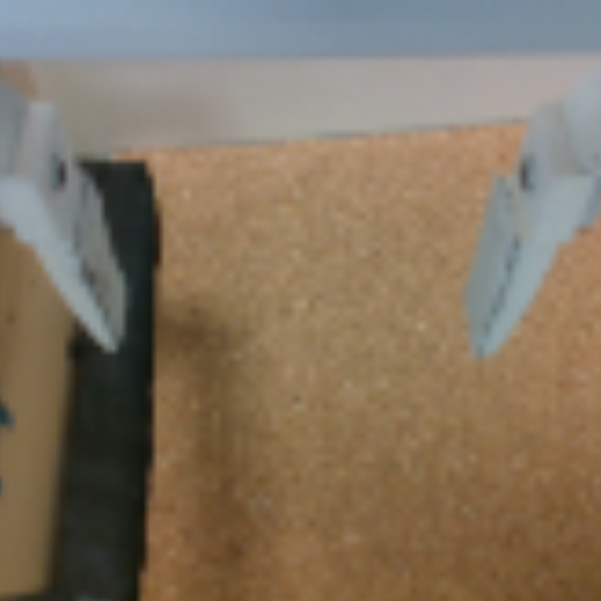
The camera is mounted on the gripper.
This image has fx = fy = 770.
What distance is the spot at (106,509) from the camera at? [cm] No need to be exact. 26 centimeters from the camera.
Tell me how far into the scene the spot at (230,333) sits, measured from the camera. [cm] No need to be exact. Looks like 47 centimeters.
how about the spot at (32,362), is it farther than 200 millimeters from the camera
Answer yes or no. yes
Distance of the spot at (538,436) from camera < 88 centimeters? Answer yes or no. yes
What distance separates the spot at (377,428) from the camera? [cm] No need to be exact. About 44 centimeters from the camera.
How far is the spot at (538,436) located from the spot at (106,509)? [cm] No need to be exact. Straight line: 26 centimeters.
